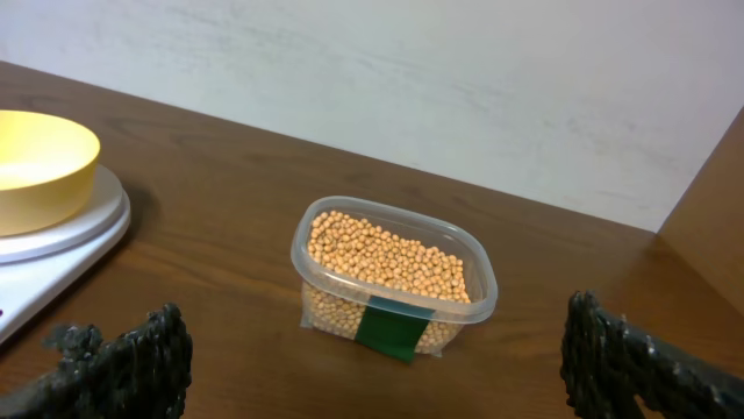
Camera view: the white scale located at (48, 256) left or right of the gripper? Left.
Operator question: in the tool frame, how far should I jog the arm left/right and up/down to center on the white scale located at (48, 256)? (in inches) 9.0 in to the left / 2.8 in down.
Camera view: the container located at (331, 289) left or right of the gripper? Left.
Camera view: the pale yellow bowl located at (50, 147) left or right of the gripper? Left.
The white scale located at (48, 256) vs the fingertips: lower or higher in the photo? Higher.
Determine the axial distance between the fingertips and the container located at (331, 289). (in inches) 5.3 in.
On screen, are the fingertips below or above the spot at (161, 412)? Above.
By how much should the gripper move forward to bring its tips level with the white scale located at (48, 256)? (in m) 0.153 m.
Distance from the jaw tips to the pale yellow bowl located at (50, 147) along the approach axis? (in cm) 22.2 cm.
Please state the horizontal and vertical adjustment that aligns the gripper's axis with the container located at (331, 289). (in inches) 1.0 in to the left / 3.3 in down.
